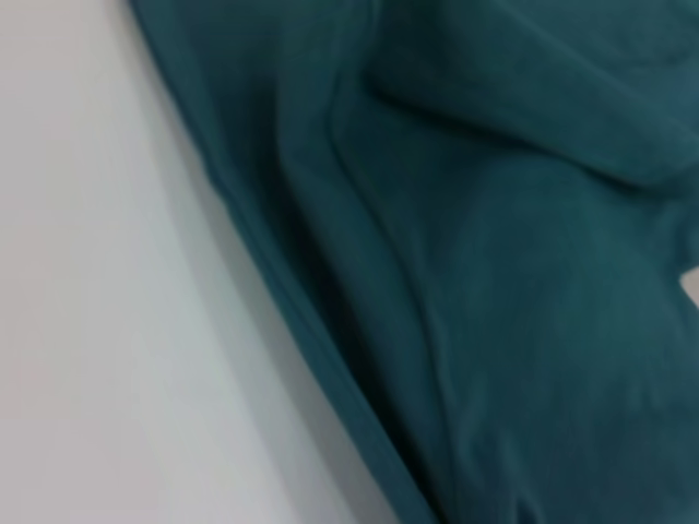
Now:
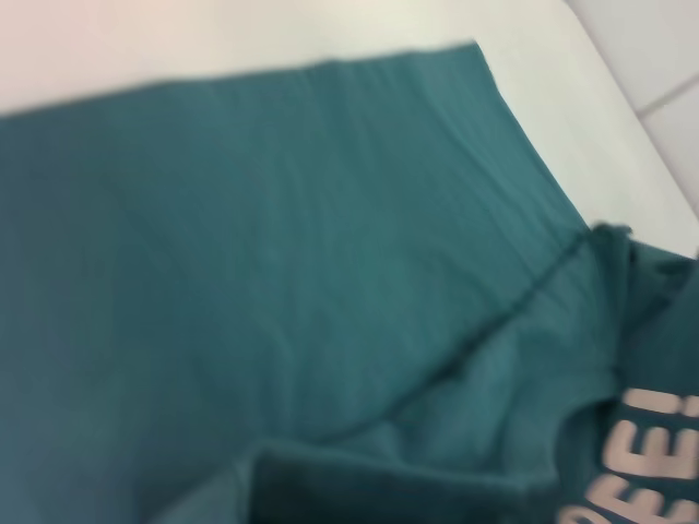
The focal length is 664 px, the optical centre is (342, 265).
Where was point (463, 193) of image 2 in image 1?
out of view
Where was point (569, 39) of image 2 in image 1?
out of view
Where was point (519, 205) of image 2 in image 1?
out of view
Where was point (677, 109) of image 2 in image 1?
out of view
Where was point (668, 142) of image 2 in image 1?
out of view
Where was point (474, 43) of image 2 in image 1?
out of view
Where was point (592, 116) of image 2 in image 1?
out of view
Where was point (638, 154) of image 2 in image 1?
out of view
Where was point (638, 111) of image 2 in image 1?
out of view
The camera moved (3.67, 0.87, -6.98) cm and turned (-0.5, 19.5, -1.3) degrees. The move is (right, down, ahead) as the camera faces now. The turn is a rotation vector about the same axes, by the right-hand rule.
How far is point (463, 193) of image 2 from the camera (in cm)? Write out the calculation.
In image 1: out of view, so can't triangulate
Depth by eye ≈ 49.7 cm
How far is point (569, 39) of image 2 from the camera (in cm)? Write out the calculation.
In image 1: out of view, so can't triangulate
Depth by eye ≈ 79.9 cm
